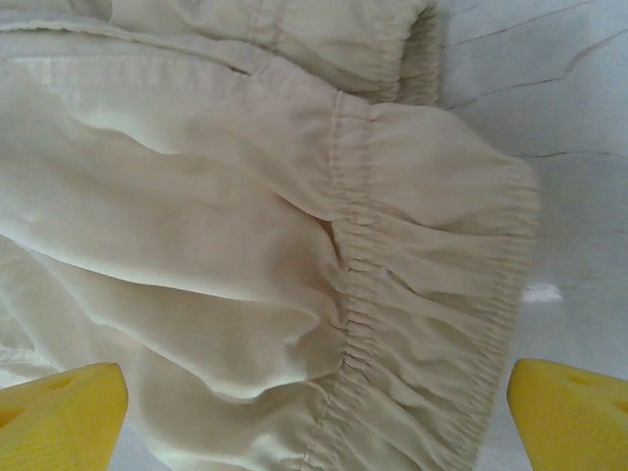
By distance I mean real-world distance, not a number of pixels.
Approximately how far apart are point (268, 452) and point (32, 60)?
5.41 inches

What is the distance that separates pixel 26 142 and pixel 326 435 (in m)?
0.131

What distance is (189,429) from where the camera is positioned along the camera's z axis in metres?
0.121

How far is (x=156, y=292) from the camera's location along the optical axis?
0.123 m

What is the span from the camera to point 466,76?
0.368 feet

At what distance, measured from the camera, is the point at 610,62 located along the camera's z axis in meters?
0.098

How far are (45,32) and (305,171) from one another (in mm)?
89

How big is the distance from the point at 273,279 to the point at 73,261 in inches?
2.52

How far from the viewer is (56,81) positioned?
11.4 cm

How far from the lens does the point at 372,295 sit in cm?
11.3

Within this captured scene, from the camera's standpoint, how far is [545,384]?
7.9cm

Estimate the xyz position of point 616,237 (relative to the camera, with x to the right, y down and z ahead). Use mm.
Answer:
(89, 0, 110)

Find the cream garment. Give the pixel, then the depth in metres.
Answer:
(245,226), 0.115 metres

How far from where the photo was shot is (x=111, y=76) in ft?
0.355

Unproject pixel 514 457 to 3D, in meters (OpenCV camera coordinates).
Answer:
(0.082, 0.088, 0.152)
